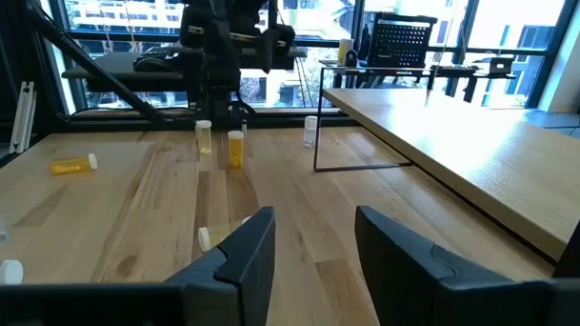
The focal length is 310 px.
### How much depth separates the surface at x=430, y=189 from the surface at x=378, y=49 (m)? A rough figure will do. Leave out the unit.
1.73

### Please compute the straight-line distance between the surface at x=378, y=49 and the surface at x=100, y=154. I need it in m. A rough figure will do. Leave out the unit.
2.11

### What distance is the surface at x=566, y=59 from the camera at (m)? A rough figure will do. Leave out the unit.
3.94

### Can you tell how far the surface at x=549, y=52 is from the camera (m)? A rough figure will do. Leave out the unit.
4.01

### Ranking the surface at x=10, y=254 and the surface at x=100, y=154 by distance from the camera, which comes out farther?
surface at x=100, y=154

### What's the distance to the surface at x=16, y=278 from the camera position (m)? A rough figure will do. Leave out the unit.
0.29

